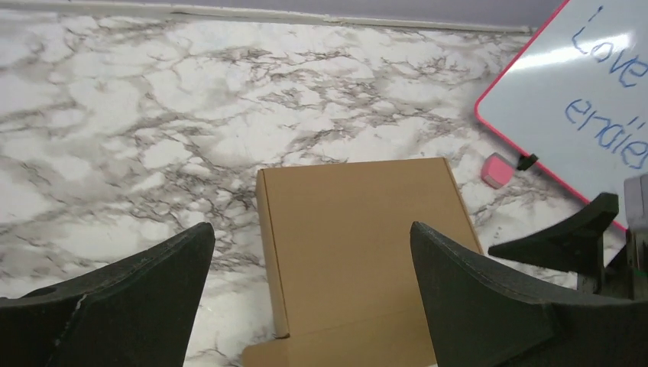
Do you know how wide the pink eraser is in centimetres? 4.7
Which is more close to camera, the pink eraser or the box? box
